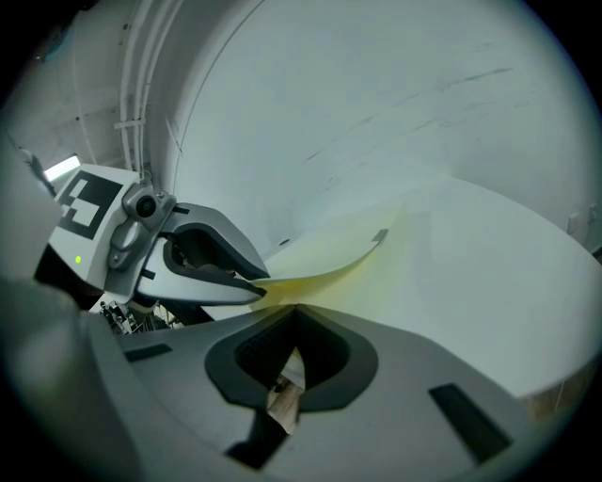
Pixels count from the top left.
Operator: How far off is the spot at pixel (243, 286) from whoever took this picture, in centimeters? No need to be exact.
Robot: Close to 11 centimeters.
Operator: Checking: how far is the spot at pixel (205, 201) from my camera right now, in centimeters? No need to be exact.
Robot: I'd say 133 centimeters.
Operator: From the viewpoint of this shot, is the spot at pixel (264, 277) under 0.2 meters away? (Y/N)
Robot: Y
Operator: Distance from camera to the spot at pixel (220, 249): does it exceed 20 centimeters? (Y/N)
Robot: N
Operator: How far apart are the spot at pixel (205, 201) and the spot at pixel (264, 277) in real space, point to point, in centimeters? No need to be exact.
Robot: Just about 160 centimeters.
